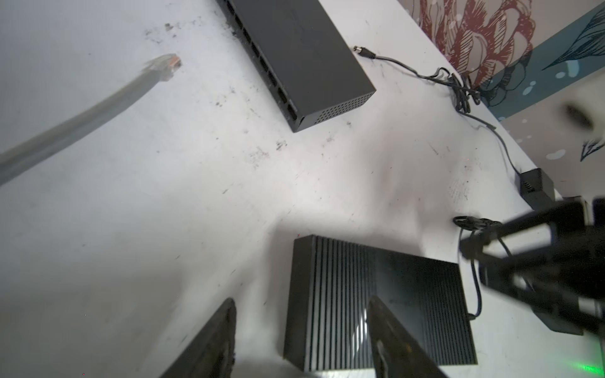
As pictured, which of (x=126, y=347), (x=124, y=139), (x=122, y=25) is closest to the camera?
(x=126, y=347)

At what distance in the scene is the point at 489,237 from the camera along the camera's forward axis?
0.563ft

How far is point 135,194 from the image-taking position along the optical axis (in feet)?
0.408

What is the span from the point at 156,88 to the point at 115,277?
11.6cm

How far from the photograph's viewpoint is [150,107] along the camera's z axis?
144 millimetres

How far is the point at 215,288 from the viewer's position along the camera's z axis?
125mm

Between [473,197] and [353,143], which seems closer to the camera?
[353,143]

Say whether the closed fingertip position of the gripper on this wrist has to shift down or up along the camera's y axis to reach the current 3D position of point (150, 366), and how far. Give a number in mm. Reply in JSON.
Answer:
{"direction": "down", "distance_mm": 32}

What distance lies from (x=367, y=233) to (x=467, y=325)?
0.095 meters

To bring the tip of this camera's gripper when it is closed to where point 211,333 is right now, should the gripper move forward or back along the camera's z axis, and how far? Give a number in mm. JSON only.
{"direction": "back", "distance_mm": 23}

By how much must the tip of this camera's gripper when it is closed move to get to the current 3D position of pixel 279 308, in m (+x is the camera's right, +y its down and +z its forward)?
(-0.013, 0.023, 0.042)

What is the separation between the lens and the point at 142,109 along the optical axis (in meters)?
0.142

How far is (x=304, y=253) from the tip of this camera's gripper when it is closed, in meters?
0.043

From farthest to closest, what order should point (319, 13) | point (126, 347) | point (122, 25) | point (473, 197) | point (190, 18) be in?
point (473, 197) → point (319, 13) → point (190, 18) → point (122, 25) → point (126, 347)

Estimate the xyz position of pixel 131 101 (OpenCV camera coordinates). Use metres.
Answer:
(-0.112, -0.051, 0.140)

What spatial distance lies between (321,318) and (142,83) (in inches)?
7.11

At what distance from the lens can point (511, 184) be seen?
32.8 cm

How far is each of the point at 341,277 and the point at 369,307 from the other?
4.1 centimetres

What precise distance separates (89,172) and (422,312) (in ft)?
0.738

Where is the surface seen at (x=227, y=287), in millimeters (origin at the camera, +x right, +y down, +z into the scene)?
(-44, 58, 128)

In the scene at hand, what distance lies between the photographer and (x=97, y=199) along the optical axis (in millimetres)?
116

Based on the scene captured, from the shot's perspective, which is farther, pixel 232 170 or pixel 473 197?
pixel 473 197

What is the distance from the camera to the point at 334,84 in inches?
7.58

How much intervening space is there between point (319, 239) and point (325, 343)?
0.052 metres

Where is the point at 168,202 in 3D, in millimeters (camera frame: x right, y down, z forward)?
(-81, 10, 130)

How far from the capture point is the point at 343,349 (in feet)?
0.386
